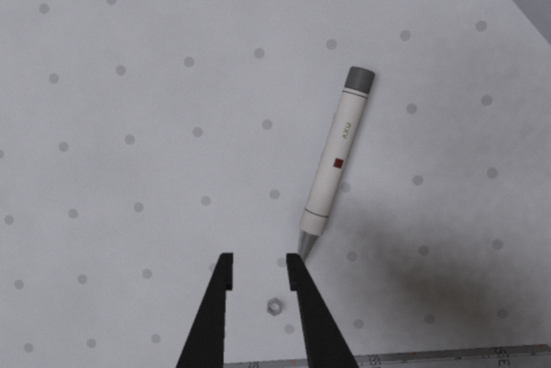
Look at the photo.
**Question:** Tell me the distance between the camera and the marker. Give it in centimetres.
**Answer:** 27.7 centimetres, roughly.

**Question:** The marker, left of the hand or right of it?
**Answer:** Right, no doubt.

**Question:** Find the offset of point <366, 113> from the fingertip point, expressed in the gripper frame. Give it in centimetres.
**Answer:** It's 7.4 centimetres to the right, 1.7 centimetres up and 12.3 centimetres forward.

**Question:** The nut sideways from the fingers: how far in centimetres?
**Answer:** Roughly 1.5 centimetres to the right for the nut.

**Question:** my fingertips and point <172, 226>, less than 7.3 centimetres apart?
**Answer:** Nope.

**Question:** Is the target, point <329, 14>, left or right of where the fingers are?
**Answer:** Right!

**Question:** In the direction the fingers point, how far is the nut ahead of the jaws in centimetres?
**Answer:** 8.3 centimetres more.

